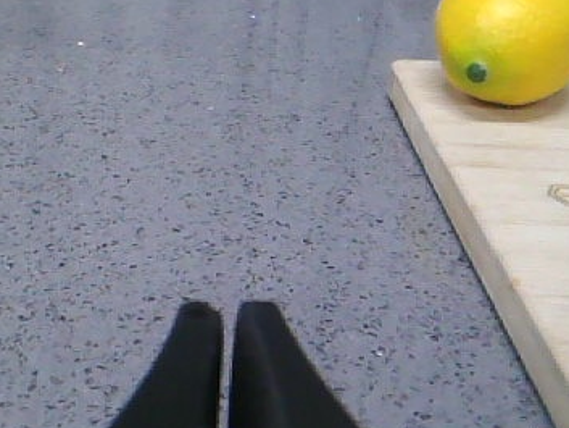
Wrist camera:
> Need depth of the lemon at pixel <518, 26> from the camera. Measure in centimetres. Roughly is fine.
That's 33 cm.
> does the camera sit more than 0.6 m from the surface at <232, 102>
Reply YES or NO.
NO
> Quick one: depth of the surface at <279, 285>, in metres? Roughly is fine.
Close to 0.27 m.
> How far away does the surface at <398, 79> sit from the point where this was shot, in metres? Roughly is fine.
About 0.39 m from the camera.
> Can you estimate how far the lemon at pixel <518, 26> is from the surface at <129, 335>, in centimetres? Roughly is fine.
About 20 cm, straight-line.
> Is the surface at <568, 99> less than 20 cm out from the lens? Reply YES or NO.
NO
